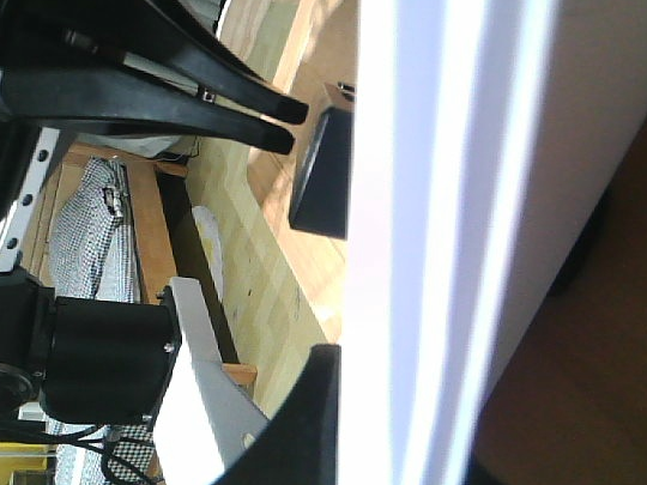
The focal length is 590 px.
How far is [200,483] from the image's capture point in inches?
16.80

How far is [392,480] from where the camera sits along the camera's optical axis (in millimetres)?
71

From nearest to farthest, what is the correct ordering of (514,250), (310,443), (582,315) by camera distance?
(310,443) < (514,250) < (582,315)

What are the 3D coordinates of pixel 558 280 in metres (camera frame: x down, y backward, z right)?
(0.012, -0.184, 0.074)

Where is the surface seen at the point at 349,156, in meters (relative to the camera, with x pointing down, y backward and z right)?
(-0.020, -0.134, 0.006)

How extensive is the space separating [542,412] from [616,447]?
0.085 ft

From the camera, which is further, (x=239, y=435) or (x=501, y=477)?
(x=239, y=435)

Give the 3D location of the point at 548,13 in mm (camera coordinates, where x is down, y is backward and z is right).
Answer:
(-21, -54, 21)

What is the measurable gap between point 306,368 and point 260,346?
2.040m

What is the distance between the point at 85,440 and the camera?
513 millimetres

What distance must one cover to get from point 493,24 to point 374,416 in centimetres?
5.6

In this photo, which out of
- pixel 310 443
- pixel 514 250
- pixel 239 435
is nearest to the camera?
pixel 310 443

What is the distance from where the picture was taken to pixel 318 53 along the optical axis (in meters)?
0.389

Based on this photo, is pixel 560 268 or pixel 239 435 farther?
pixel 239 435

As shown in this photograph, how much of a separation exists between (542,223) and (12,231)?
160 mm

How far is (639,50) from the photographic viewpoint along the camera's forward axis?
0.135m

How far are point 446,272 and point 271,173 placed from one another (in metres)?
0.363

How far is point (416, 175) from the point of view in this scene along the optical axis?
5.8cm

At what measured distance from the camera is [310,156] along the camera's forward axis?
0.133 meters

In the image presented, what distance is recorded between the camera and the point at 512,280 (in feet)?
0.503

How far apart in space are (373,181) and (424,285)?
13 mm

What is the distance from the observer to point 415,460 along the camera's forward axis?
0.076 meters
